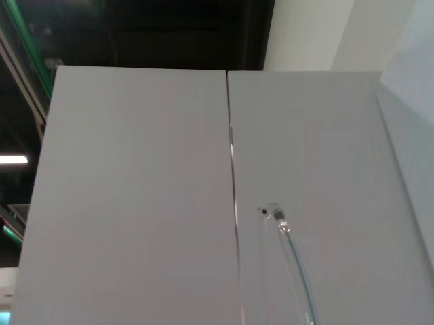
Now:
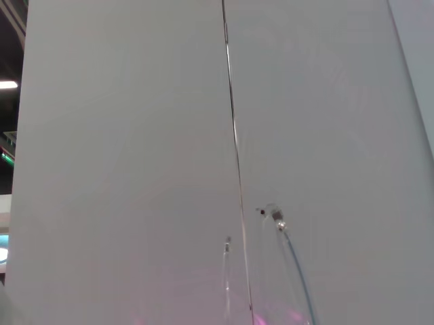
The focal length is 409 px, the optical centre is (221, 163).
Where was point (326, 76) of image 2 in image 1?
[326, 180]
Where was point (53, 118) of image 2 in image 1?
[64, 211]
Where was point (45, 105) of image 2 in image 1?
[57, 197]
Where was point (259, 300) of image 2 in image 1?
out of view
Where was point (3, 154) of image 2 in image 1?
[5, 227]
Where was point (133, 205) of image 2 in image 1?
[133, 303]
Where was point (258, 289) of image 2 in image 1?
out of view
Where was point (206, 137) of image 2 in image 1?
[209, 234]
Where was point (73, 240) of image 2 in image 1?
out of view
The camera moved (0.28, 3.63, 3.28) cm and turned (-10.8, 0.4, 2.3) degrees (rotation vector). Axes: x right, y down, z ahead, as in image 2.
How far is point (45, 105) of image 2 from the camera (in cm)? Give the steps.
Same point in image 1: (57, 197)
Lens distortion: small
Corrected for the turn = (57, 197) rotated by (10.8, -0.4, -2.3) degrees = (54, 126)
Disparity in y = 126 - 105 = 21 px
Pixels from centre = 126 - 163 = -37 px
Depth = (focal length · move down - pixels from centre · move ahead) / disparity = (409 · 3.63 - (-37) · 3.28) / 21 = (1484.67 - (-121.36)) / 21 = 1606.03 / 21 = 76.5 cm
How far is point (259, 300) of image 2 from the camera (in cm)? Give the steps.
Same point in image 1: out of view, so can't triangulate
Depth ≈ 66.1 cm
